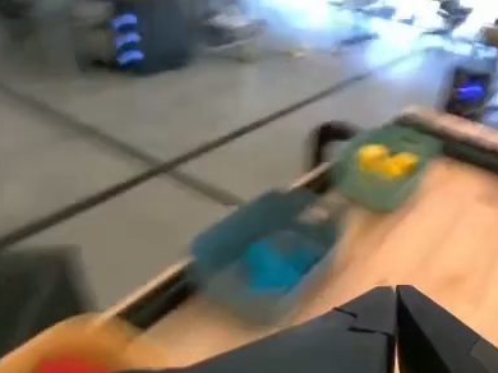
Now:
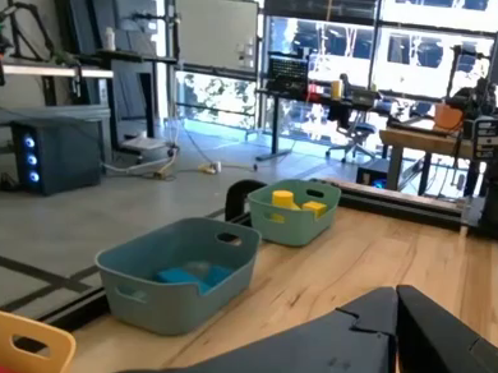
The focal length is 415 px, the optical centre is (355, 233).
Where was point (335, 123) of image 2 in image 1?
[434, 3]
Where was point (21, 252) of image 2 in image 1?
[127, 134]
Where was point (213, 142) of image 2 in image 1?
[300, 18]
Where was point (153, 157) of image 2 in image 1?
[241, 36]
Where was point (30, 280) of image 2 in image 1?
[135, 161]
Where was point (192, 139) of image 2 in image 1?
[278, 15]
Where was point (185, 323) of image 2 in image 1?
[271, 318]
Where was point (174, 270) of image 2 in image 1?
[262, 243]
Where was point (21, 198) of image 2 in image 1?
[124, 77]
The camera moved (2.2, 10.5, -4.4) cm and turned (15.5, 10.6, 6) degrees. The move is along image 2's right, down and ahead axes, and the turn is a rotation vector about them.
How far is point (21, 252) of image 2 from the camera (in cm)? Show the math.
Match in image 1: (127, 134)
Lens distortion: too large to triangulate
Depth by eye ~ 218.4 cm
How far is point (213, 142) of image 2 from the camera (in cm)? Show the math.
Match in image 1: (300, 18)
Lens distortion: small
With the camera's turn undone = (300, 18) rotated by (-15.5, -10.6, -6) degrees = (212, 150)
Shift in y = 150 - 142 = 8 px, too small to triangulate
Depth by eye ~ 483.0 cm
